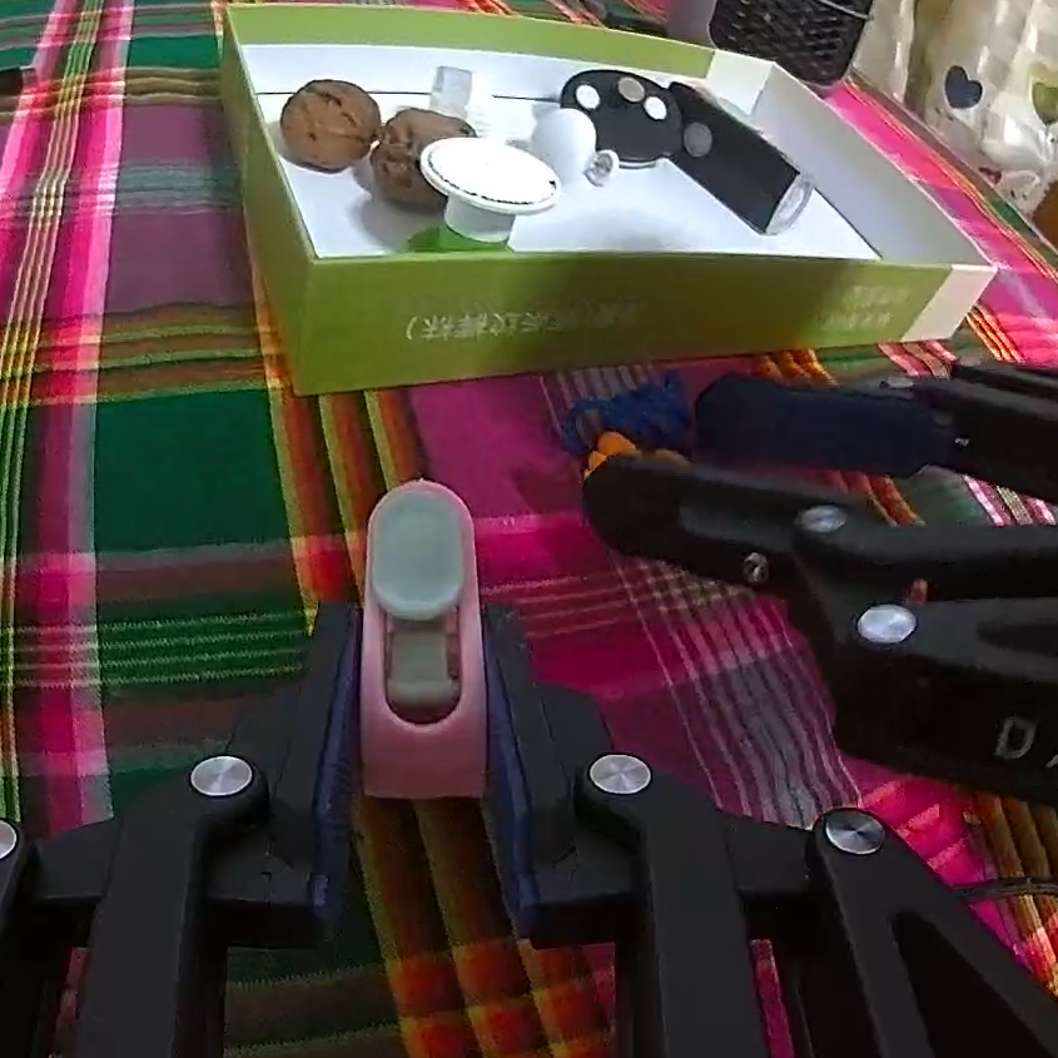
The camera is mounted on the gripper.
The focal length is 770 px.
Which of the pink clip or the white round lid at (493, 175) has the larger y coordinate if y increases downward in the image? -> The pink clip.
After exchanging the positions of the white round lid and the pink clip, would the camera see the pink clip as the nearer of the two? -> No.
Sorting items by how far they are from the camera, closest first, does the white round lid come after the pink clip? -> Yes.
